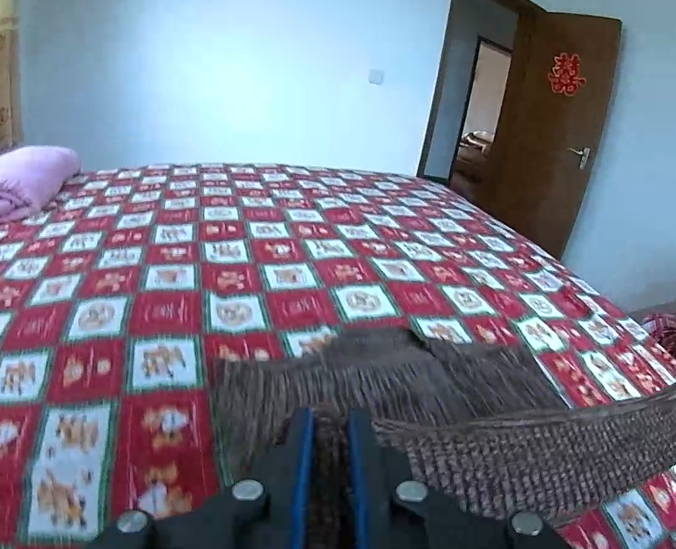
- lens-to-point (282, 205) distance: 0.91 m
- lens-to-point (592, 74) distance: 1.82 m
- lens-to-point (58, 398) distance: 0.30 m
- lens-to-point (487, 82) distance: 3.93 m
